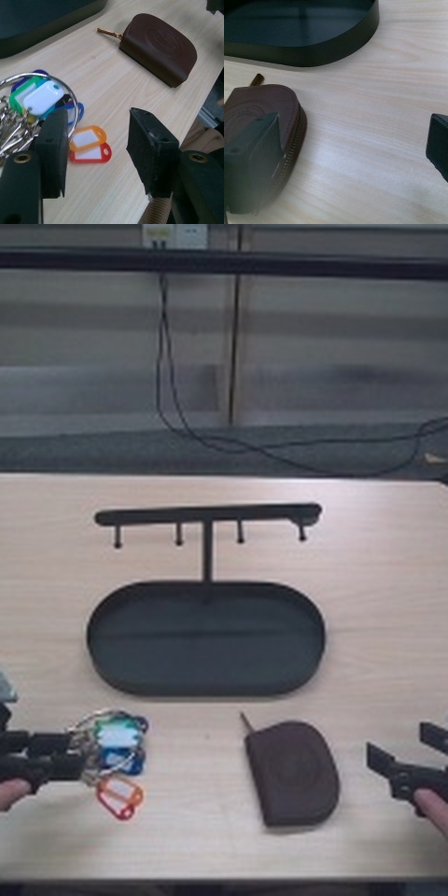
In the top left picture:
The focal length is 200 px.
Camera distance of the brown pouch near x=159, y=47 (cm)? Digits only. 28.0
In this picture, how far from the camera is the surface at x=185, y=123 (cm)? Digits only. 27.9
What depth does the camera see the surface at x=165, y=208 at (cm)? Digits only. 26.7
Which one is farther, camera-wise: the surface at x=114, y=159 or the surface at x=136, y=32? surface at x=136, y=32
